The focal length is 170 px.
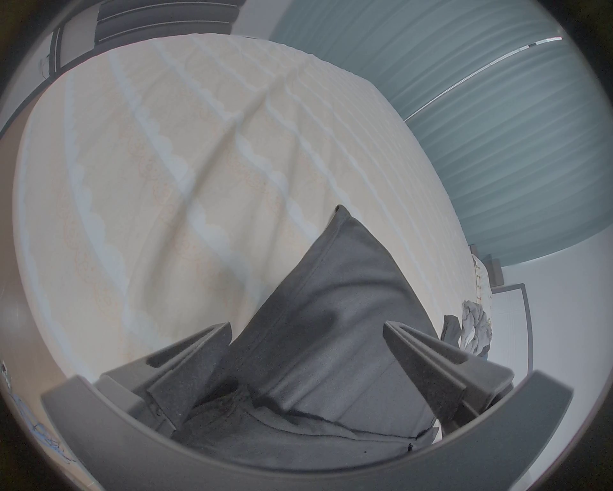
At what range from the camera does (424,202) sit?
1.414ft

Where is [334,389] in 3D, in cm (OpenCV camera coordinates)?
(2.8, 13.6, 12.4)

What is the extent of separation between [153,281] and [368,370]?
0.708 feet

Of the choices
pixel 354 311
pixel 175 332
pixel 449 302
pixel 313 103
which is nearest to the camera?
pixel 175 332

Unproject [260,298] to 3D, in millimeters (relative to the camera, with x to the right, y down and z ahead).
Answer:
(-34, 41, 122)

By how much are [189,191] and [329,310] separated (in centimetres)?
15.3

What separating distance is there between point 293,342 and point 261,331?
0.027 meters

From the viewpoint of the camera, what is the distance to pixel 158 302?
0.082 metres

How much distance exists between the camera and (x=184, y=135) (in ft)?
0.373

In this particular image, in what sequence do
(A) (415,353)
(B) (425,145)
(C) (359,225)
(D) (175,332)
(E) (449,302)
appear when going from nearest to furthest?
(A) (415,353)
(D) (175,332)
(C) (359,225)
(E) (449,302)
(B) (425,145)

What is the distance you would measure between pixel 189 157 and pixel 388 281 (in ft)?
0.817

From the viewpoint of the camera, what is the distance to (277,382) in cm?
10.4

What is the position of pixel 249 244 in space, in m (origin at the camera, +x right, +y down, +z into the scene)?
(-0.044, -0.001, 0.128)

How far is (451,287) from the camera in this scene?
0.408m

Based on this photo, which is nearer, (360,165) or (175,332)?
(175,332)

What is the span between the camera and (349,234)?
7.10 inches

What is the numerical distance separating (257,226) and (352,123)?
332 millimetres

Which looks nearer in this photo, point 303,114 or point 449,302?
point 303,114

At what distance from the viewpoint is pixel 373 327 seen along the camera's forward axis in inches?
6.51

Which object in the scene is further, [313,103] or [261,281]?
[313,103]

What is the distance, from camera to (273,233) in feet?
0.466

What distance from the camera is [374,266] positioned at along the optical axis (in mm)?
183

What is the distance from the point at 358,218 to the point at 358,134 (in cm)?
21.6
